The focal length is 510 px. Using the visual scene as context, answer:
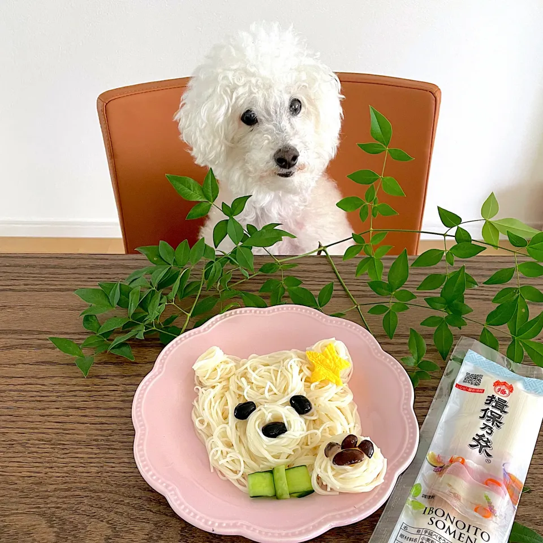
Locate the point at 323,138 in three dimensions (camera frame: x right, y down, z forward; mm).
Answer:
(107, -275, 1052)

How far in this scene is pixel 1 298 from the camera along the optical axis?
2.38 feet

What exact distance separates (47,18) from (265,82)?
3.50ft

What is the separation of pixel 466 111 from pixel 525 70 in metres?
0.22

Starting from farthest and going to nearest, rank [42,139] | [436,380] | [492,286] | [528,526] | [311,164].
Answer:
[42,139]
[311,164]
[492,286]
[436,380]
[528,526]

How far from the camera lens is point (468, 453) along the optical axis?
1.62 feet

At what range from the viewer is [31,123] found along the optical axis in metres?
1.89

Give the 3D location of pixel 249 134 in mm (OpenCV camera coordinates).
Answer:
(-44, -279, 1035)

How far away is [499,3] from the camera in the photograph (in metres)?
1.61

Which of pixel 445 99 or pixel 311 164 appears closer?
pixel 311 164

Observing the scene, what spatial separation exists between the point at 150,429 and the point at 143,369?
0.13 meters

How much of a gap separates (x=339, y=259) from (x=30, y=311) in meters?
0.45

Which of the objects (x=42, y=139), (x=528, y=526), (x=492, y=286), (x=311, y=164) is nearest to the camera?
(x=528, y=526)

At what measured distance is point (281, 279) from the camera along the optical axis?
2.39 feet

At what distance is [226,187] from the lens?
113cm

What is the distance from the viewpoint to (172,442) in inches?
20.0

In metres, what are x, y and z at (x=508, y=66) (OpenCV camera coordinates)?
(0.82, -0.71, 1.75)

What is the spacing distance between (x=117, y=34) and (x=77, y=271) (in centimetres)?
120

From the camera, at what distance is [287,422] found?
1.65 feet

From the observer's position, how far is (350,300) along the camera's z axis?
2.33 feet

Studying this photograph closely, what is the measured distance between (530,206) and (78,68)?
1826 millimetres

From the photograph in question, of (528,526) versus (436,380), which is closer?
(528,526)
